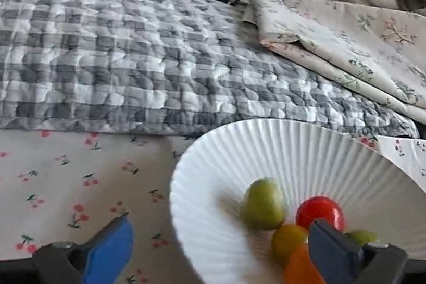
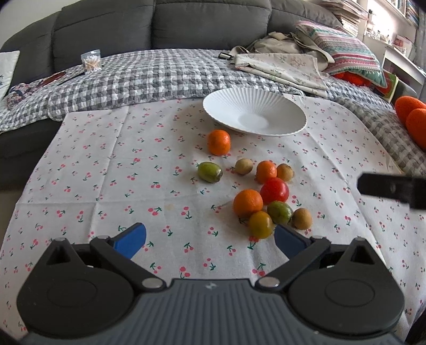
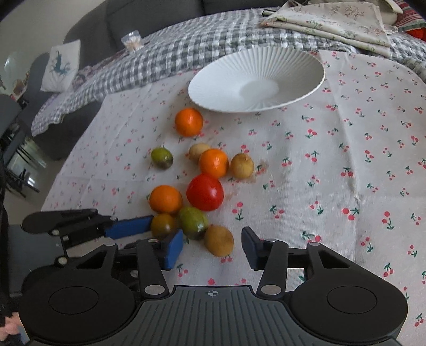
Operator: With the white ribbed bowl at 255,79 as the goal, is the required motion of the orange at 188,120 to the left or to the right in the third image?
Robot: right
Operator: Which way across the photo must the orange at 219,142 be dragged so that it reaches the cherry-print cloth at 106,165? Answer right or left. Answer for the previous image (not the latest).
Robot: left
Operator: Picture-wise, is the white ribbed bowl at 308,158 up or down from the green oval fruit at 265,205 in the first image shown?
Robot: up
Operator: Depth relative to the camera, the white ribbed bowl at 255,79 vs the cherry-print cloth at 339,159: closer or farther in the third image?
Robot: farther
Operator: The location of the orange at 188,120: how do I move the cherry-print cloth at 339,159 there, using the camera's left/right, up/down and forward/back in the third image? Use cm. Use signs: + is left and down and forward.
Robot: [17.2, -5.9, 7.3]
